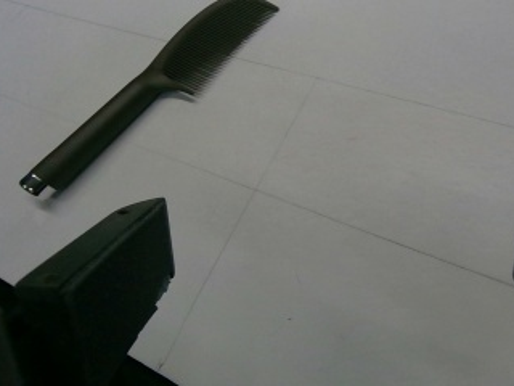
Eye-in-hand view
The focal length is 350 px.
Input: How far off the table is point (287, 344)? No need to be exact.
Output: Its height is 0 mm.
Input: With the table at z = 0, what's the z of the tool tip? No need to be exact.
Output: The drop is 80 mm.
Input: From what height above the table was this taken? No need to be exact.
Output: The camera is at 185 mm.
